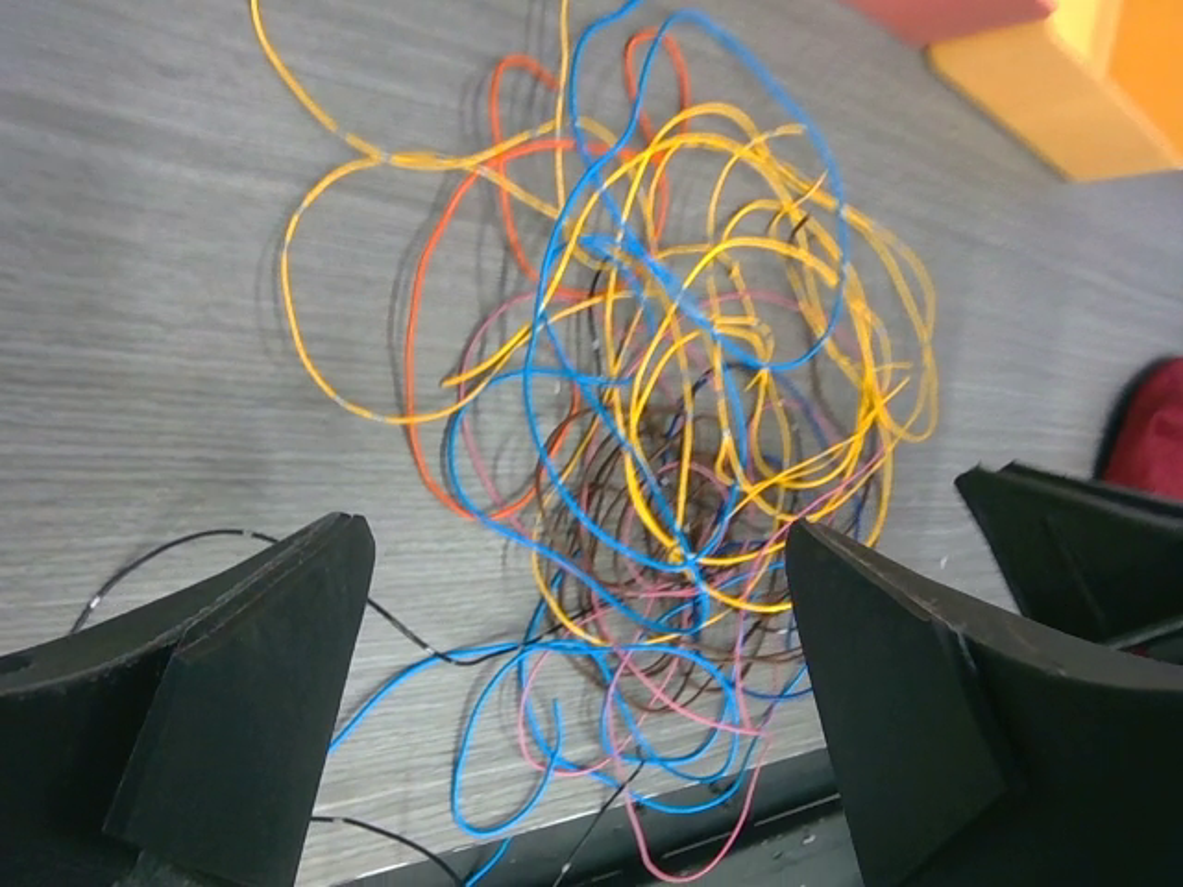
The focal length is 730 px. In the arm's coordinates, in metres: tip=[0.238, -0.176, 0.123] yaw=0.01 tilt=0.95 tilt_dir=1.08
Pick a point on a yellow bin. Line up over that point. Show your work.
Yellow bin: at (1082, 82)
Going straight down, the gripper lands at: (396, 480)
Gap right in the image ≈ 0.313 m
Gap up in the image ≈ 0.175 m
Image right, in the arm's axes = (cos(yaw), sin(yaw)) = (cos(0.01), sin(0.01)) = (1.000, 0.010)
Image up, in the arm's axes = (-sin(yaw), cos(yaw)) = (-0.010, 1.000)
Move = gap right × image right + gap up × image up = 0.313 × (1.000, 0.010) + 0.175 × (-0.010, 1.000) = (0.311, 0.178) m
New position = tip + move = (0.238, -0.176) + (0.311, 0.178) = (0.549, 0.002) m
Length of the move = √(0.311² + 0.178²) = 0.358 m
Lined up before moving (within 0.02 m)? 0.358 ≥ 0.02, so no
